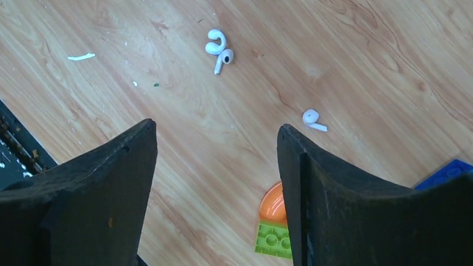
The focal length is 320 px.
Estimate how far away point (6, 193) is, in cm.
7.0
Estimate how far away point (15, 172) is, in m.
0.381
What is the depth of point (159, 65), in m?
0.361
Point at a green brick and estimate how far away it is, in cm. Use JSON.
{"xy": [272, 238], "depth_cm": 32.9}
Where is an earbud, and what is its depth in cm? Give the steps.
Position in the image: (215, 49)
Edge pixels: (214, 55), (218, 30)
Size in the image = sqrt((218 - 214)**2 + (55 - 30)**2) = 25 px
Physical size ~ 2.7 cm
Distance from the camera = focal length * physical size / size in the image = 320 * 2.7 / 25 = 34.6 cm
